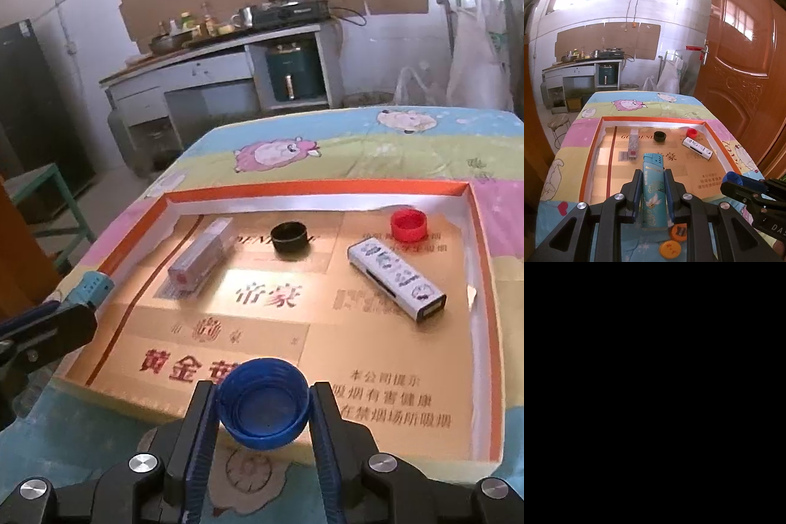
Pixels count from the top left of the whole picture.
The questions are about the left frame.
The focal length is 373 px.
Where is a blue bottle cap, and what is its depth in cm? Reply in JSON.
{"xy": [264, 401], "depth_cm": 12.4}
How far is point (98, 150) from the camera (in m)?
2.598
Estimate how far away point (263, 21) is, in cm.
127.8
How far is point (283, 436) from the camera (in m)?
0.113
